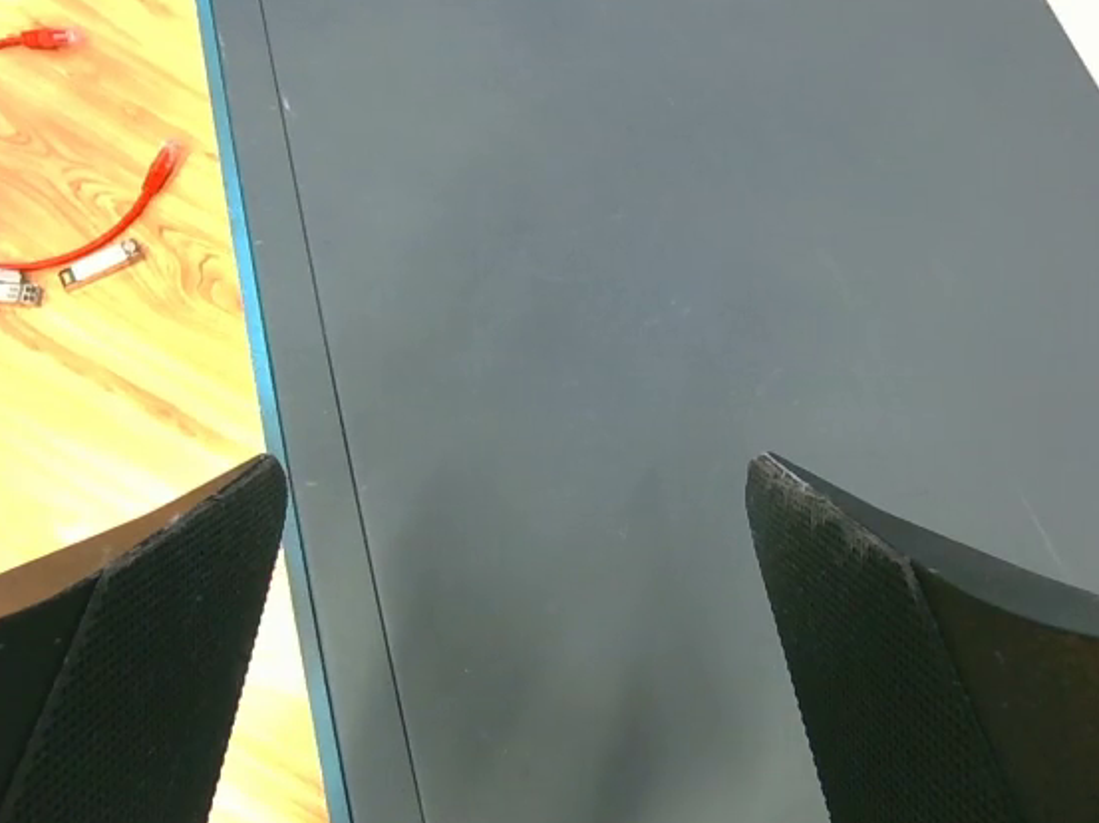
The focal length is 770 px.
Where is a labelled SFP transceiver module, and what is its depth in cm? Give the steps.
Position in the image: (114, 257)
Edges: (62, 283), (139, 245)
Span in pixels = sqrt((139 - 62)^2 + (283 - 245)^2) = 86 px
Physical span ≈ 5.7 cm
Depth = focal length * physical span / span in pixels = 770 * 5.7 / 86 = 51.0 cm
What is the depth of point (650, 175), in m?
0.23
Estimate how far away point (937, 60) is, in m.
0.26
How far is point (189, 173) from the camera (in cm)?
56.6
